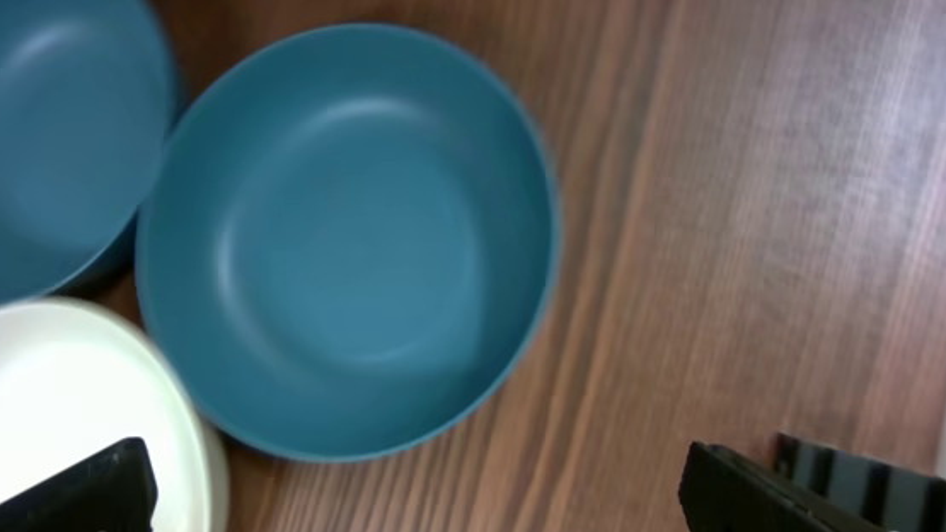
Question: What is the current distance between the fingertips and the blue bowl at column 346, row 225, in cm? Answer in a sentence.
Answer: It measures 21.3 cm.

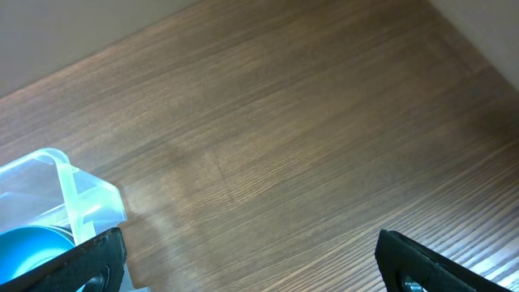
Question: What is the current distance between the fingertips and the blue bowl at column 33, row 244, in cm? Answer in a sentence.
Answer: It measures 40.5 cm.

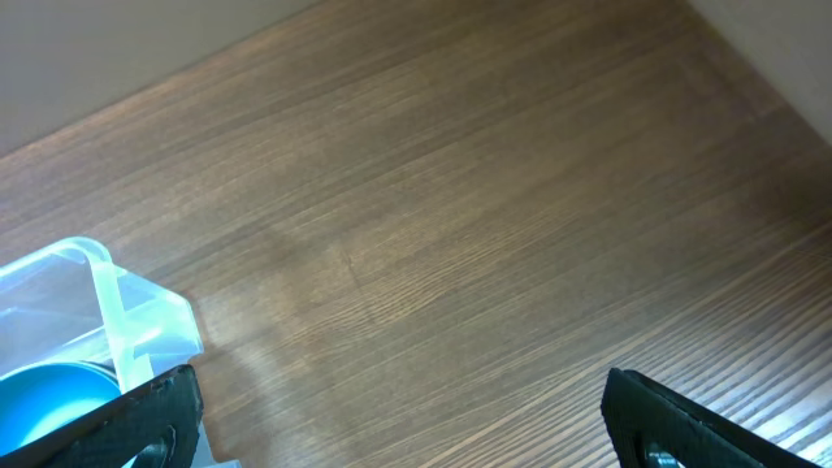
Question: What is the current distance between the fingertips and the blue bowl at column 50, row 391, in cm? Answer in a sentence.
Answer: It measures 40.7 cm.

